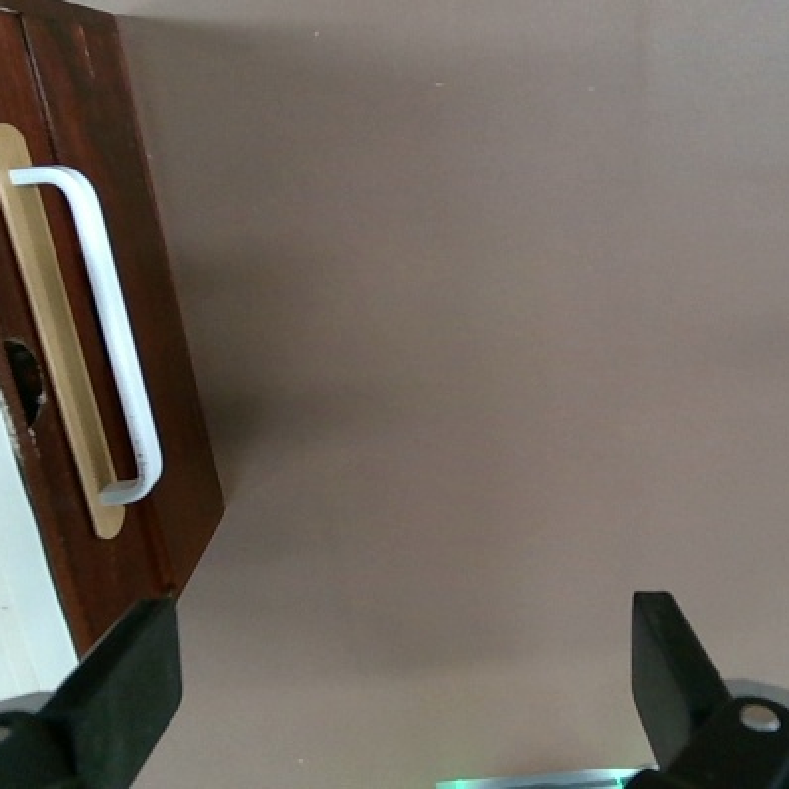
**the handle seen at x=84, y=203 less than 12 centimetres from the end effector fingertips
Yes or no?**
no

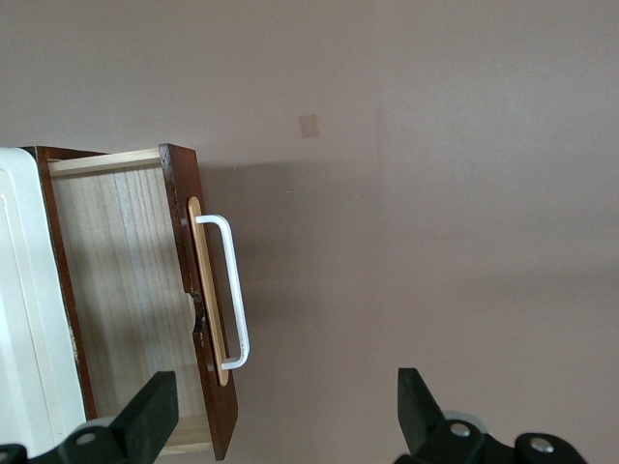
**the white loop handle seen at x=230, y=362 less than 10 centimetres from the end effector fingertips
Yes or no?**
no

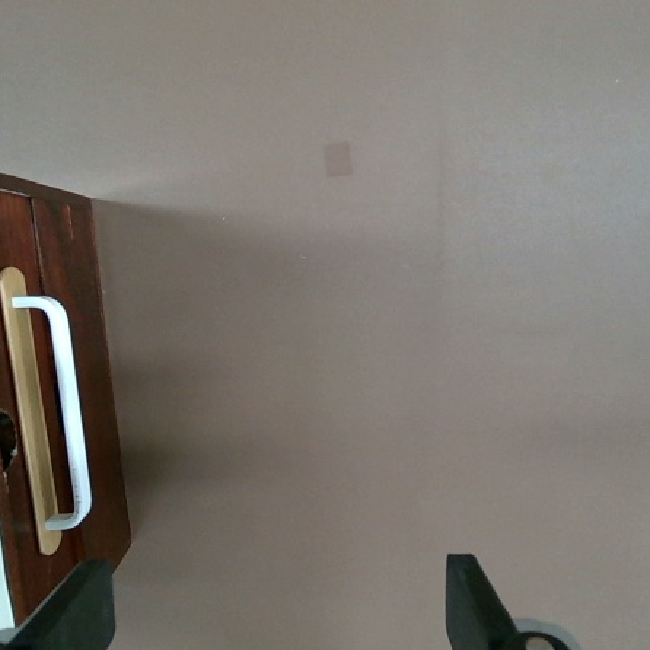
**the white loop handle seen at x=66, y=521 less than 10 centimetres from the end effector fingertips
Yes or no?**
no

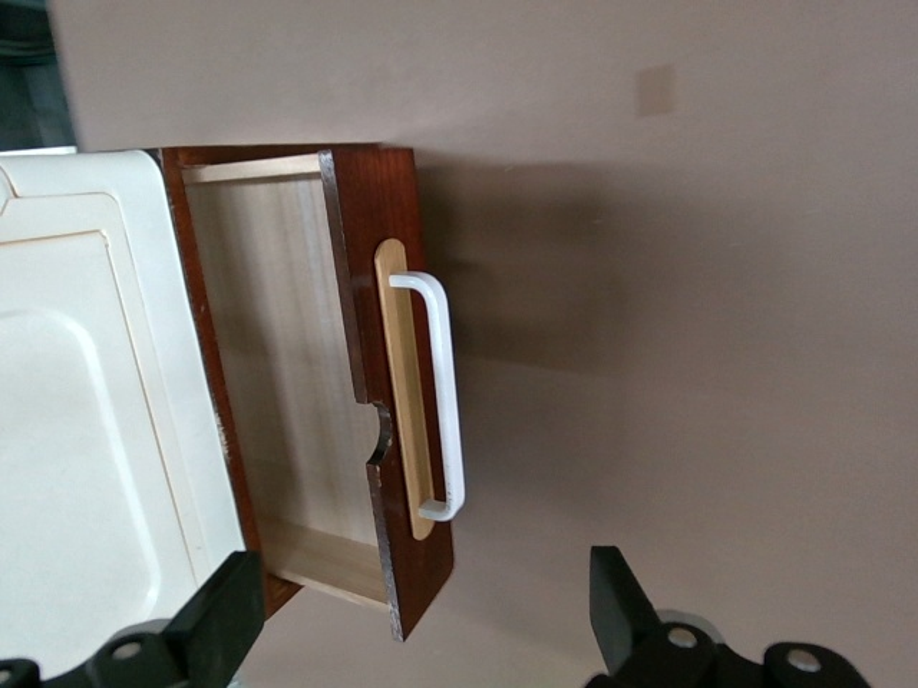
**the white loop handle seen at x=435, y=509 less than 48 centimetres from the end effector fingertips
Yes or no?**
yes

